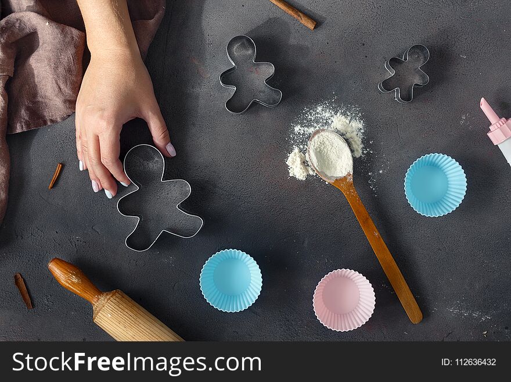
Quick question, how long is the wooden spoon? Report lengths in mm. Roughly is fine. Just the number.
=> 241
What does the wooden rolling pin measure across? Report lengths in mm. Roughly is fine. Just the number.
=> 45
The blue silicone cupcake mold at pixel (435,185) width? Report lengths in mm. Roughly is fine. Just the number.
=> 69
